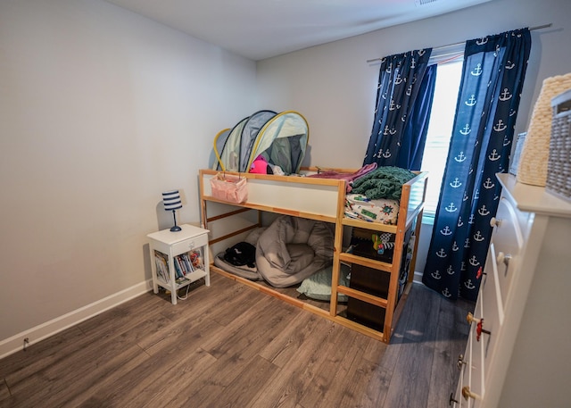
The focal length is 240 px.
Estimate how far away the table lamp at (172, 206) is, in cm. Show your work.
Edge pixels: (170, 190), (178, 231)
Actual size ≈ 37.1 cm
Apparent size = √((178 - 170)² + (231 - 190)²) = 42 px
Distance = focal length · actual size / apparent size = 240 · 37.1 / 42 = 212.0 cm
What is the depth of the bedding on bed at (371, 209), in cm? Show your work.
Edge pixels: (345, 204), (398, 213)
Actual size ≈ 36.7 cm
Apparent size = √((398 - 345)² + (213 - 204)²) = 54 px
Distance = focal length · actual size / apparent size = 240 · 36.7 / 54 = 163.1 cm
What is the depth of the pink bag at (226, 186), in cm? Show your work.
Edge pixels: (211, 188), (247, 188)
Actual size ≈ 33.1 cm
Apparent size = 247 - 211 = 36 px
Distance = focal length · actual size / apparent size = 240 · 33.1 / 36 = 220.7 cm
